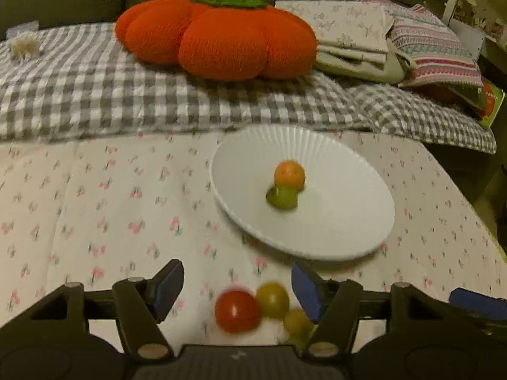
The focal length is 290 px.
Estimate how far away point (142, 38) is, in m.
0.358
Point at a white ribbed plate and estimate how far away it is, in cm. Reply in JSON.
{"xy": [339, 224], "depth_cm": 30.3}
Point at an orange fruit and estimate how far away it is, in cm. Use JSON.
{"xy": [289, 174], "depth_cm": 32.3}
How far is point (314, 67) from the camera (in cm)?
59.6
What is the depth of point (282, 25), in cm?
39.7
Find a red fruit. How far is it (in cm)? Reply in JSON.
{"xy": [237, 310], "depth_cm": 20.3}
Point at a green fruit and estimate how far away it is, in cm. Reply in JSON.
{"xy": [281, 197], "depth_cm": 30.8}
